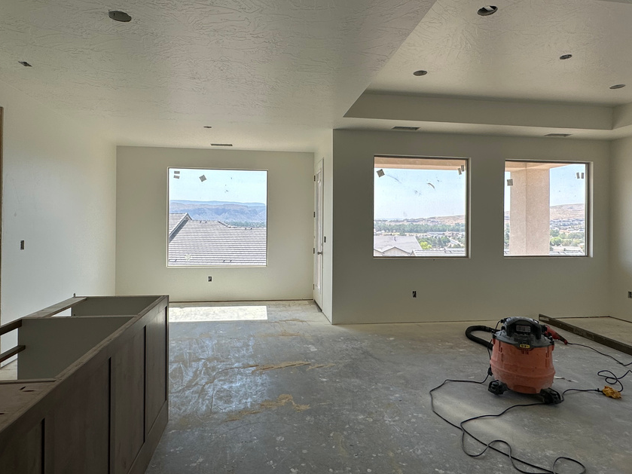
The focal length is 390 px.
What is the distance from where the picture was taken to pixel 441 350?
4.41 m

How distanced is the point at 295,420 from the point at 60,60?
3391 millimetres

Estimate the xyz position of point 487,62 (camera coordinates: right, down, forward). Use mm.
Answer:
(1723, -1760, 3853)

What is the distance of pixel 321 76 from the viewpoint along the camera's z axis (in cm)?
345

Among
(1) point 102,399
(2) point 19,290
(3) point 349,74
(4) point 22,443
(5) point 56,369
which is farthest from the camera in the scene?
(2) point 19,290

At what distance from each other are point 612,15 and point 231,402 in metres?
4.18

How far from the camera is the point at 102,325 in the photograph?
225cm

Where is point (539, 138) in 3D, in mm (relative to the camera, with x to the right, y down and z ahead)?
(3382, -1500, 5861)

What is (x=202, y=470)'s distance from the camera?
2.27m

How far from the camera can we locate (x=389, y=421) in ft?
9.29

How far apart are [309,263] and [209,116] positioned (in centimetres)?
342

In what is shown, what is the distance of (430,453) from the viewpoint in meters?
2.46

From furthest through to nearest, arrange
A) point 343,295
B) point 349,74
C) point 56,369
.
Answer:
point 343,295
point 349,74
point 56,369

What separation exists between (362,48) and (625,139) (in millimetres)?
5215

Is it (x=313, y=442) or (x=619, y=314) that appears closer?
(x=313, y=442)

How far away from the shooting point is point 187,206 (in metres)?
6.98

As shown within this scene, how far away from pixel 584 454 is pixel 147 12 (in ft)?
12.7

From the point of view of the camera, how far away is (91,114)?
4762mm

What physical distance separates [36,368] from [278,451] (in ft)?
4.92

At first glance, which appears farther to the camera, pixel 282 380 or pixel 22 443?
pixel 282 380

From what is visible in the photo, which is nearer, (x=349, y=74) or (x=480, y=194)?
(x=349, y=74)

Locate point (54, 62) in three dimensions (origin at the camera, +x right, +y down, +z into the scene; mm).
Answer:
(-2173, -1454, 3145)

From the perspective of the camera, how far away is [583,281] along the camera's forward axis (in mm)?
6036
